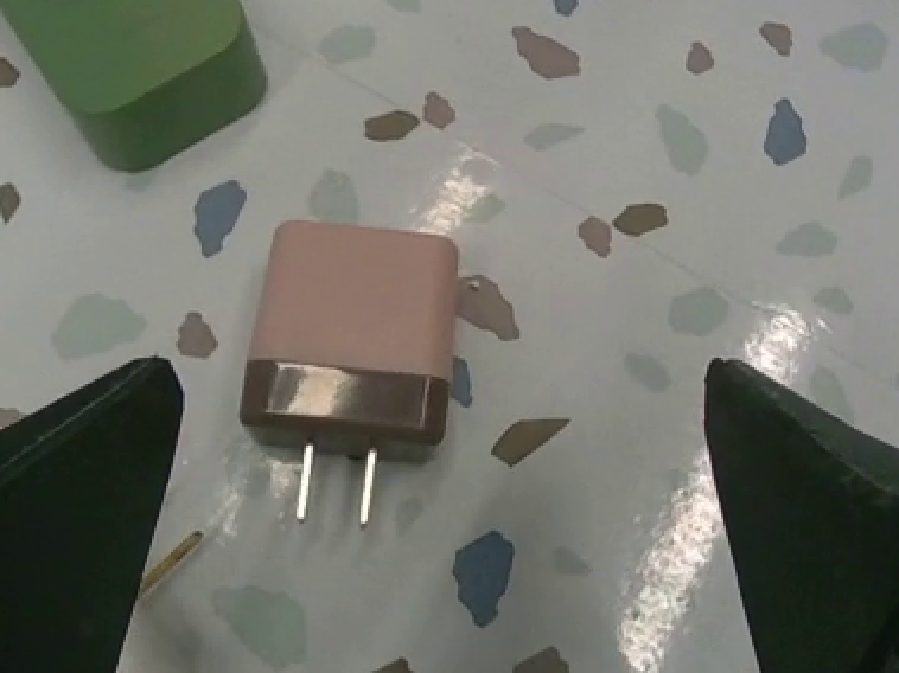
For someone standing across from the camera and looking straight back at it, is the plug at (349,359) to the right or left of the green power strip?

left

In a NumPy image array indexed as img[row, col] with row 0 at the top, is the row index of the green power strip larger than that of the plug?

no

Which horizontal direction in the camera image points from the plug toward the green power strip: left or right?

left

